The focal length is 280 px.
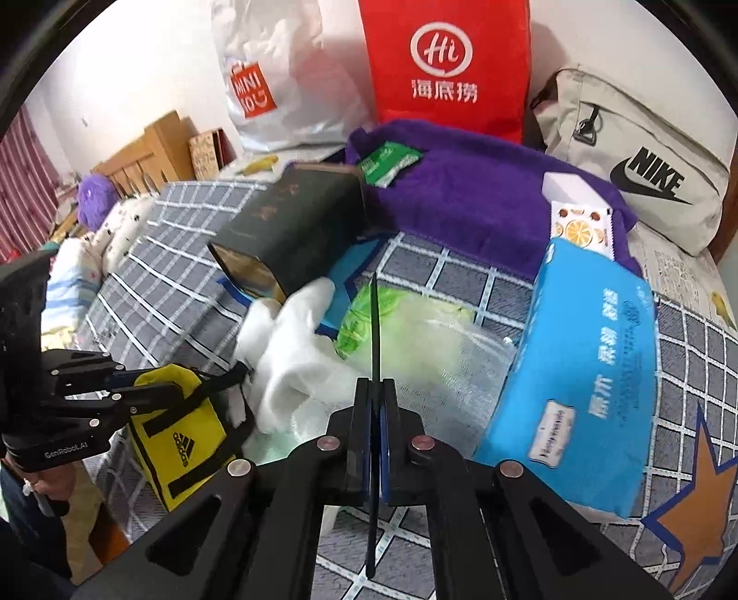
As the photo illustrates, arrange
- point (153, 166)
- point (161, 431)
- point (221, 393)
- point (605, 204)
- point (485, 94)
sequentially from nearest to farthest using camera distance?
point (161, 431)
point (221, 393)
point (605, 204)
point (485, 94)
point (153, 166)

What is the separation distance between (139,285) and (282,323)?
10.33 inches

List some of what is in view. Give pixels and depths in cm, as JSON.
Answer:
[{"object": "black strap", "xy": [224, 380], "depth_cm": 16.4}]

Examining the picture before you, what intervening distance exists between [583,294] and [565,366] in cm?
4.9

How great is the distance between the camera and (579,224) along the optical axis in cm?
20.1

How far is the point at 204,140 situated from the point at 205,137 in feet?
0.04

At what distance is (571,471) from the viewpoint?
0.264 ft

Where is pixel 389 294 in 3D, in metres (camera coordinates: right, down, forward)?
(0.009, -0.012, 0.183)

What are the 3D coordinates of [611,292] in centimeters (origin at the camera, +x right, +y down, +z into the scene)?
(13.8, -1.2, 12.2)

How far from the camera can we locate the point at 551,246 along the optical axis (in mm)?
156

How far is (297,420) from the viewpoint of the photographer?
0.437 feet

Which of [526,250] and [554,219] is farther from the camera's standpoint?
[554,219]

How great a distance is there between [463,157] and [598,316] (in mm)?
302

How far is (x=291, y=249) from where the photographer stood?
0.18 meters

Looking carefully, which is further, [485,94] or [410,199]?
[485,94]

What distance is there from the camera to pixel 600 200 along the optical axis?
0.681 ft

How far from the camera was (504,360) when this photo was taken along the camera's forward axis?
15.1cm

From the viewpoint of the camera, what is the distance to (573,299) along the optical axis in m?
0.13
